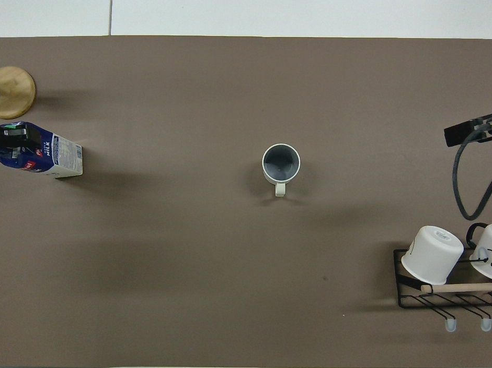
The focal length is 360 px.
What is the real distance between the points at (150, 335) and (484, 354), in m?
0.76
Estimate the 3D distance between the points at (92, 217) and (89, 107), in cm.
27.2
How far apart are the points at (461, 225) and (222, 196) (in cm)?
56.9
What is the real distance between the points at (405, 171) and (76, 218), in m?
0.79
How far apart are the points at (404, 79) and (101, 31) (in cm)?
76.7
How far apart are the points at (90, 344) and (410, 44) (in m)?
1.04
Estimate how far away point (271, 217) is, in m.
0.85
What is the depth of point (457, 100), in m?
0.88
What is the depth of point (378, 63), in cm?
88.8
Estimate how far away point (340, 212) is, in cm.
85.0
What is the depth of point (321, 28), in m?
0.91
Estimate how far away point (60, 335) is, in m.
0.81
